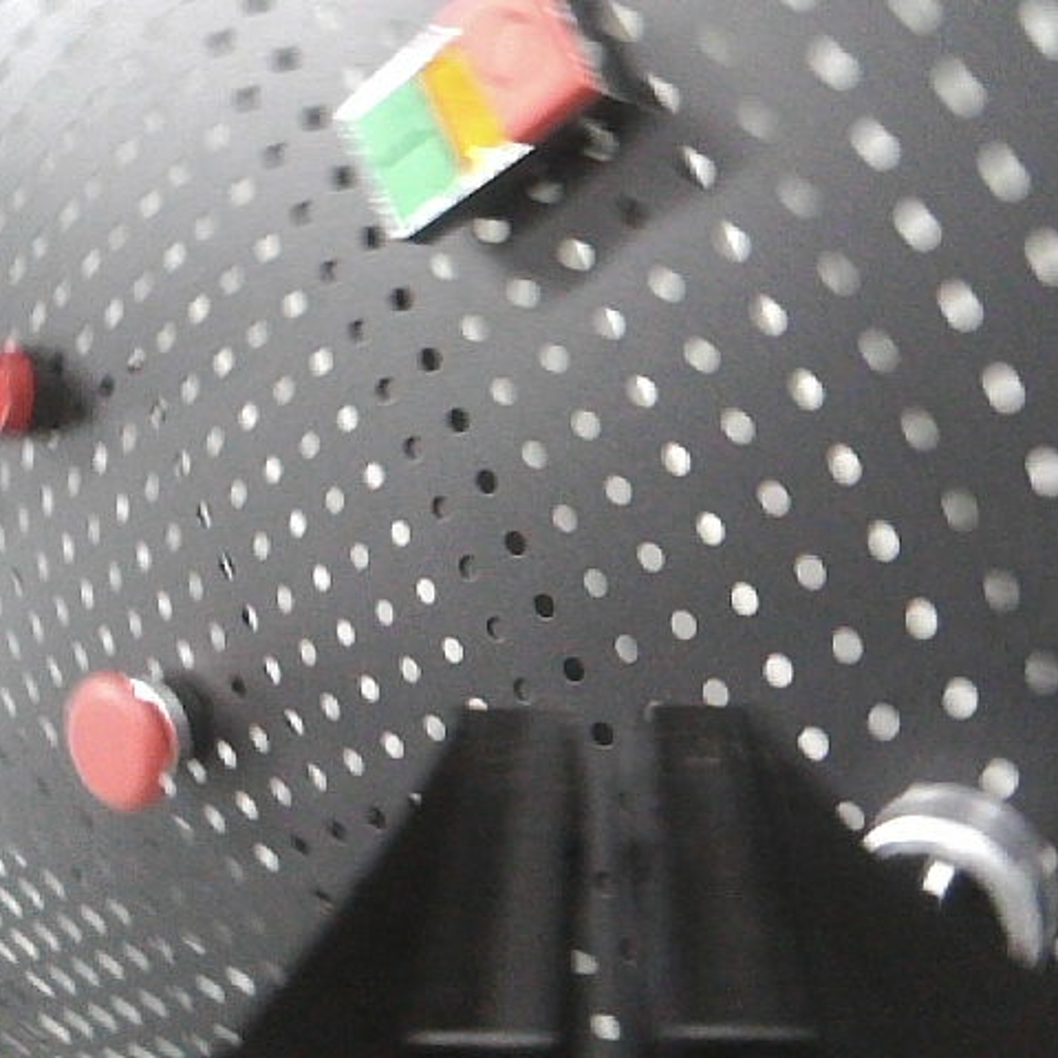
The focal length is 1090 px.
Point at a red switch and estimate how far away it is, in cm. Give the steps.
Position in the image: (128, 726)
Endpoints: (130, 679), (130, 810)
Span in pixels = 810 − 679 = 131 px
Real span ≈ 3.8 cm
Depth = focal length × real span ÷ span in pixels = 1090 × 3.8 ÷ 131 = 31.6 cm
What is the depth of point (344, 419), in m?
0.277
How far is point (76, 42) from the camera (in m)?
0.313
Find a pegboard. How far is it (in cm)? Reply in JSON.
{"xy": [858, 402], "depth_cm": 20.1}
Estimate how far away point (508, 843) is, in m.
0.089
